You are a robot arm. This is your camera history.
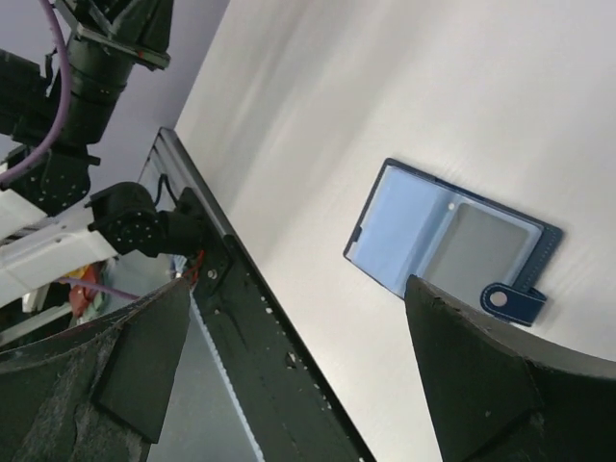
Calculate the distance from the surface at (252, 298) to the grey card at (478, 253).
around 282 millimetres
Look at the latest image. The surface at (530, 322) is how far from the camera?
around 241 millimetres
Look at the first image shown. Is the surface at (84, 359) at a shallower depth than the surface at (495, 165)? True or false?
true
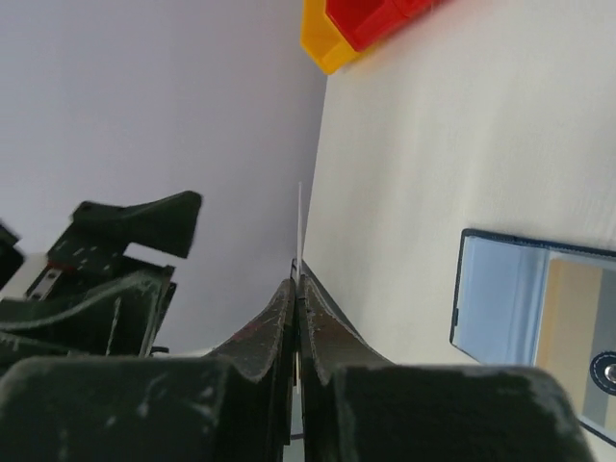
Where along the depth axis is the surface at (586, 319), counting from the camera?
around 217 millimetres
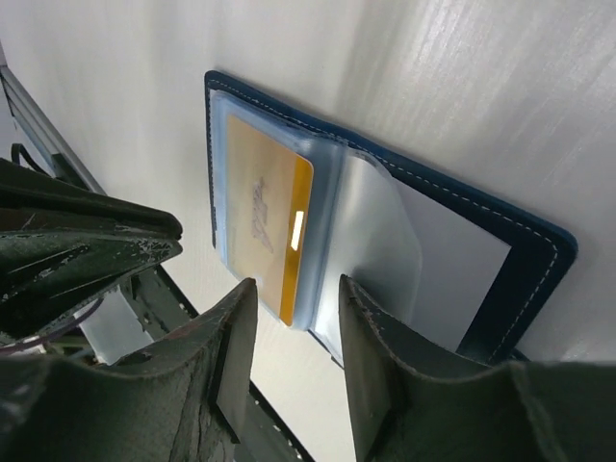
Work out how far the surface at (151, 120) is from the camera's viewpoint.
around 238 millimetres
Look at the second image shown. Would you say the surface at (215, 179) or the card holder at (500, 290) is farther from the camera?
the surface at (215, 179)
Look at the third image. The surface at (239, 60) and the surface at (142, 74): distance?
around 99 millimetres
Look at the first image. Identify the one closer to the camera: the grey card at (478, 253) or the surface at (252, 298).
the grey card at (478, 253)
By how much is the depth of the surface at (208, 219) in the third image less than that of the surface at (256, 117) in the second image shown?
508 millimetres
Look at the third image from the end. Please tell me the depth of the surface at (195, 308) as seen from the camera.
around 559 millimetres
